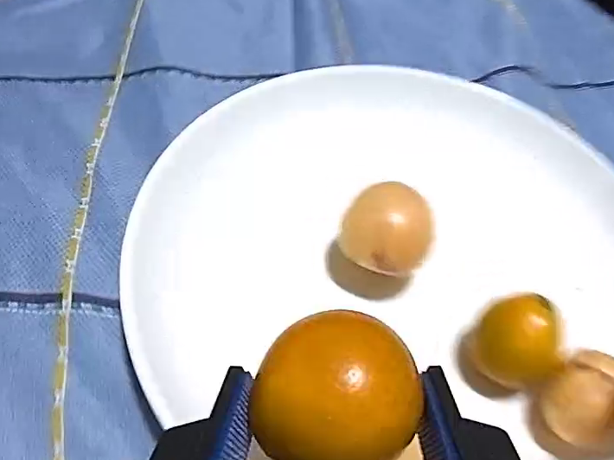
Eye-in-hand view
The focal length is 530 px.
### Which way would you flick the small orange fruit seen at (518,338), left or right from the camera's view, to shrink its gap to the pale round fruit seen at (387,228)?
left

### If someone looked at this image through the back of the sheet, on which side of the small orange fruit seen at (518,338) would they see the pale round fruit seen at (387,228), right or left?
right

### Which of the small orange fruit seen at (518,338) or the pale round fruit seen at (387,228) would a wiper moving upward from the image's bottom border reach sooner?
the small orange fruit

